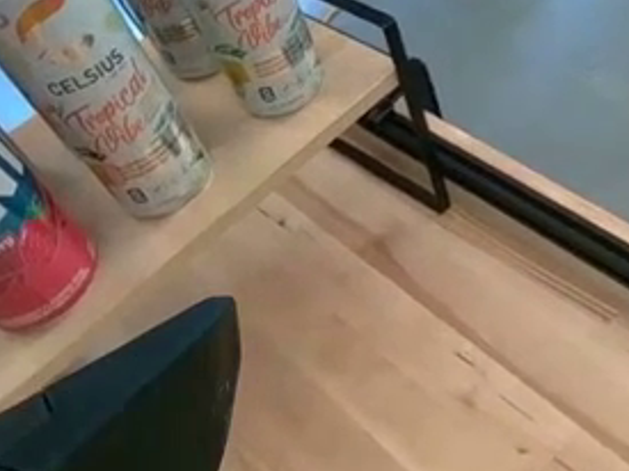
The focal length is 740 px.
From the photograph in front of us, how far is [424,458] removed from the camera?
1.482 ft

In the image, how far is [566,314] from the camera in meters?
0.476

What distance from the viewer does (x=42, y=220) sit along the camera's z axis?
0.375 m

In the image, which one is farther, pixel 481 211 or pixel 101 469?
pixel 481 211

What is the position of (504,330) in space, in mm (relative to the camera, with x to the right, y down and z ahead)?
(127, 63, 485)

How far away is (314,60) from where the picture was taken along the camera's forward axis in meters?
0.449

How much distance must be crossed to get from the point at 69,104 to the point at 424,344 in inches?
10.51

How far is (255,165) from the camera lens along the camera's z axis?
0.440 metres

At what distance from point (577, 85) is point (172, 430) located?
1.884m

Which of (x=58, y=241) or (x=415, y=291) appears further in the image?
(x=415, y=291)

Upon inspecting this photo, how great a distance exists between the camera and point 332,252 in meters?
0.575

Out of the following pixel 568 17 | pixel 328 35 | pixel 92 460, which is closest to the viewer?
pixel 92 460

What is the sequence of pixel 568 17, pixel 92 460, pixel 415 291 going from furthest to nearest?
1. pixel 568 17
2. pixel 415 291
3. pixel 92 460

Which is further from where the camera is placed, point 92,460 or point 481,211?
point 481,211

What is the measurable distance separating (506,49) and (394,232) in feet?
5.108

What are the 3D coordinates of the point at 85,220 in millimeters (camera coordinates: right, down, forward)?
(-130, -9, 454)

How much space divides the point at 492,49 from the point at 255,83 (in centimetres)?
168.7

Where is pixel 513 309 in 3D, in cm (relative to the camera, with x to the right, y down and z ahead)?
(13.6, 5.0, 49.2)

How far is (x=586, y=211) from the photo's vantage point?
504 millimetres

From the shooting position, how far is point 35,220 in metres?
0.370

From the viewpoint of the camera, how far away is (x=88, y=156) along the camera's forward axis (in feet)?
1.323

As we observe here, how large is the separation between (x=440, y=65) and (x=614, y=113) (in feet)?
1.693

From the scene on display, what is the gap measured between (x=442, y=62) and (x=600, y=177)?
0.613 m
